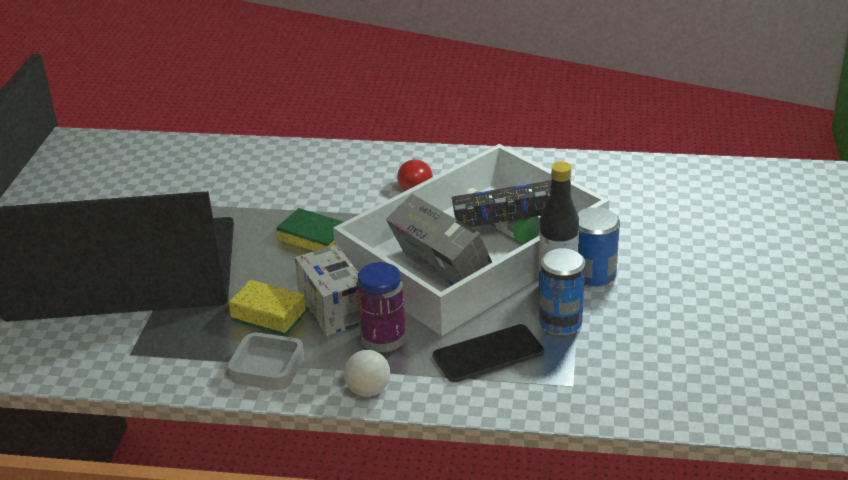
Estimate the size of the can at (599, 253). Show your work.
True size ≈ 12.6 cm
Edges: (599, 207), (599, 286)
Size in the image = 286 - 207 = 79 px
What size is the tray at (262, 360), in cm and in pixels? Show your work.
True size ≈ 10.3 cm
Edges: (232, 356), (299, 366)
Size in the image = √((299 - 232)² + (366 - 356)²) = 68 px
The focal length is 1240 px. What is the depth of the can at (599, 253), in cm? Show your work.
Depth = focal length × true size / size in the image = 1240 × 12.6 / 79 = 197.8 cm
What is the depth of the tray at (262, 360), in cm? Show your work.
Depth = focal length × true size / size in the image = 1240 × 10.3 / 68 = 187.8 cm
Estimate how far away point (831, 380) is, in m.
1.789
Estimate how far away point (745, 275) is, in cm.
200.3
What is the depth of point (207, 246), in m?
1.899
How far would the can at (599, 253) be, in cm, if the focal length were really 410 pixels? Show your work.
Depth = focal length × true size / size in the image = 410 × 12.6 / 79 = 65.4 cm
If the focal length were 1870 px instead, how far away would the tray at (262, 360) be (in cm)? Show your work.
Depth = focal length × true size / size in the image = 1870 × 10.3 / 68 = 283.2 cm
